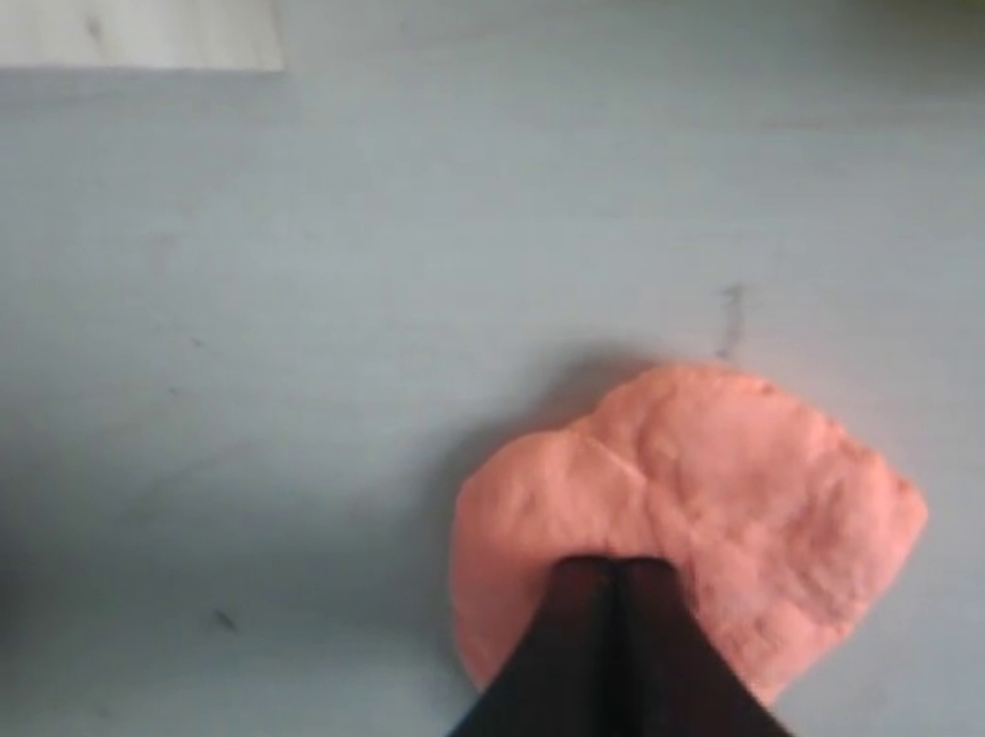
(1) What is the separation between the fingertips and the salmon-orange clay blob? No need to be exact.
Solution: 1 in
